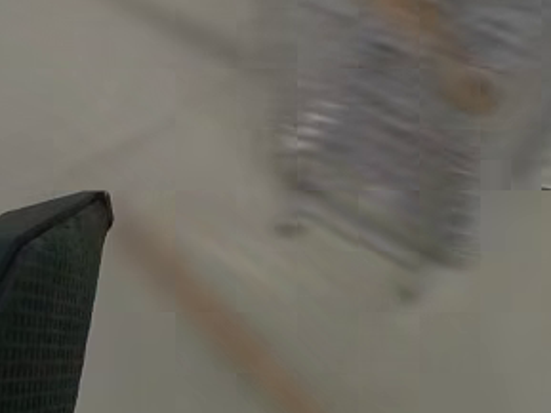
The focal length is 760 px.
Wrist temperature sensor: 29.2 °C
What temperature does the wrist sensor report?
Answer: The wrist sensor reports a temperature of 29.2 °C.
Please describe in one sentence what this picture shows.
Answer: The picture shows a dark, textured gripper finger at the left edge in front of a pale surface, with a heavily blurred greyish, streaked object at the upper right and blurred brownish shapes nearby.
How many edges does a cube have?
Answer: Twelve edges
State how much farther from the camera pixel (244, 176) is than pixel (40, 339). Reply in plain English.
Answer: Close to 22.6 centimeters.
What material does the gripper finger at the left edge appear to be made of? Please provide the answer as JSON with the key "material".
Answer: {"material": "rubber or plastic"}
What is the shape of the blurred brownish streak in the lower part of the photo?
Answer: Long, narrow and diagonal
